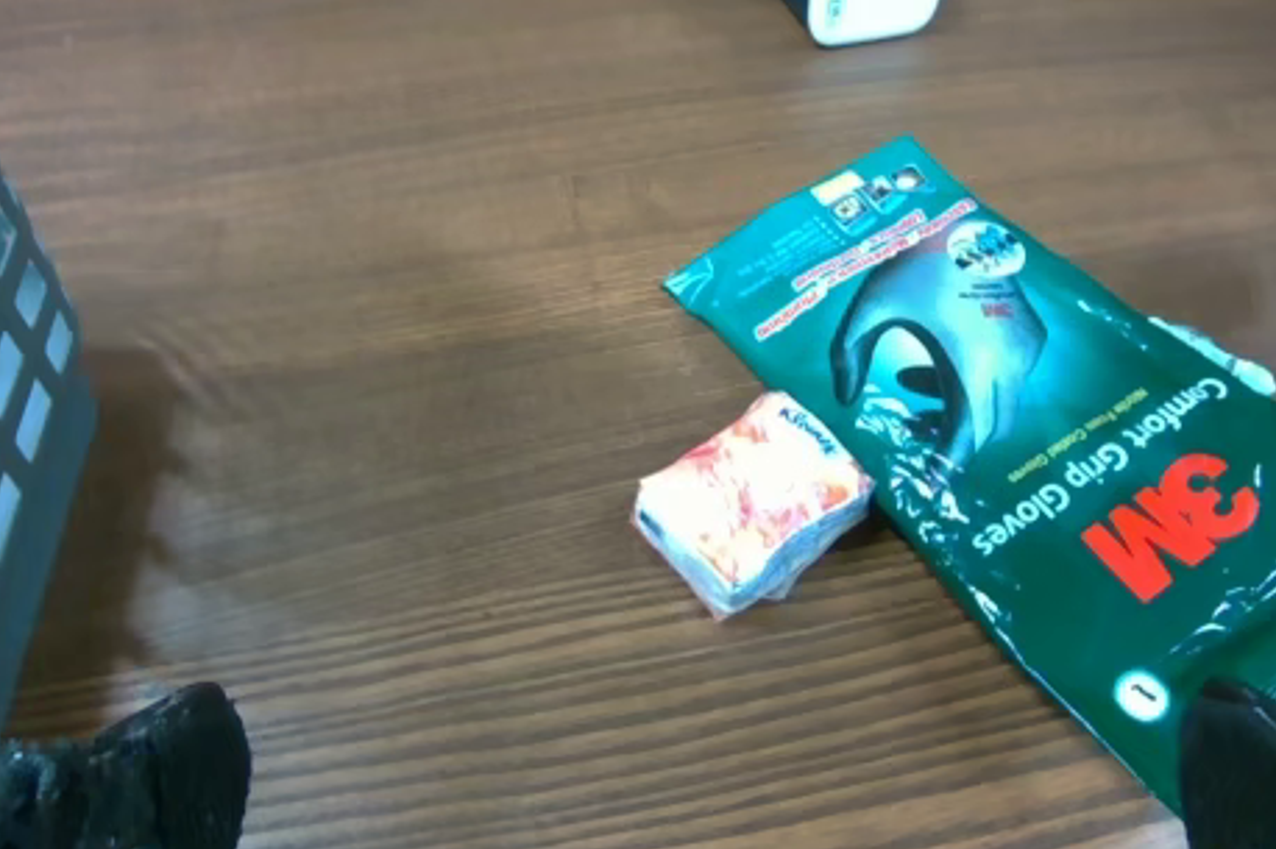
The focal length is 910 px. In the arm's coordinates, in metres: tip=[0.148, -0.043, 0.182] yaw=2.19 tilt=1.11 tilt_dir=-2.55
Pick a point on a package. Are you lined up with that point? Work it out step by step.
Package: pixel (1168, 544)
Going straight down, the gripper lands: below the picture
Offset right in the picture ≈ 0.174 m
Offset up in the picture ≈ 0.127 m
Picture right, in the arm's axes = (cos(yaw), sin(yaw)) = (cos(2.19), sin(2.19)) = (-0.580, 0.814)
Picture up, in the arm's axes = (-sin(yaw), cos(yaw)) = (-0.814, -0.580)
Move = offset right × picture right + offset up × picture up = 0.174 × (-0.580, 0.814) + 0.127 × (-0.814, -0.580) = (-0.204, 0.068) m
Target = tip + move = (0.148, -0.043) + (-0.204, 0.068) = (-0.056, 0.025) m
Length of the move = √((-0.204)² + 0.068²) = 0.215 m
Lined up (within 0.02 m)? 0.215 ≥ 0.02, so no
